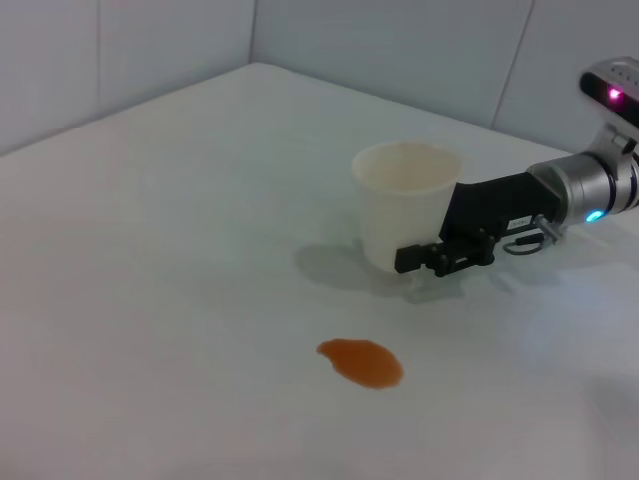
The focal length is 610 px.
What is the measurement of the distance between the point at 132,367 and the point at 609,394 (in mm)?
306

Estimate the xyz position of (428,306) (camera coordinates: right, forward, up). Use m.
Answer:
(0.086, 0.453, -0.048)

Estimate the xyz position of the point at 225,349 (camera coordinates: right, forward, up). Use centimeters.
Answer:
(-5.3, 36.7, -6.4)

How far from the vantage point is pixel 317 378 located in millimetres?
362

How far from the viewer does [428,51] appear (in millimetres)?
862

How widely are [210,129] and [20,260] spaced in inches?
12.15

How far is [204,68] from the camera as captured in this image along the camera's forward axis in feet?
2.678

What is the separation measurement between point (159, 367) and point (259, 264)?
0.132m

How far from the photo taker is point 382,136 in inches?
30.17

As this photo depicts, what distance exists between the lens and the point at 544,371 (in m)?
0.414

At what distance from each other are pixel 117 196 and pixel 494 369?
1.046ft

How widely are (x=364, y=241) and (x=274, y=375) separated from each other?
14.4 cm

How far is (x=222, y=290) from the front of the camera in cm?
41.8

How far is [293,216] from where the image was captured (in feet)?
1.743

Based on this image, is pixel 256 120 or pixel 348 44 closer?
pixel 256 120

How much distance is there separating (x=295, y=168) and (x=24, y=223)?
0.887 ft

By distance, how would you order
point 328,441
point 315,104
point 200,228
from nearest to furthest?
point 328,441, point 200,228, point 315,104

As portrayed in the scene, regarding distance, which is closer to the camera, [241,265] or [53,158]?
[241,265]

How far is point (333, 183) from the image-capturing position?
2.003 feet

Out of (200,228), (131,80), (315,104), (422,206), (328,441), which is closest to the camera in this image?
(328,441)

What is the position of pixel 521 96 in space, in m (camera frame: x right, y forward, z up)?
(0.289, 0.850, 0.202)

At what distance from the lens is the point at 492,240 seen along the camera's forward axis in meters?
0.446

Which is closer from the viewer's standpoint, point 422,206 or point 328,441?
point 328,441
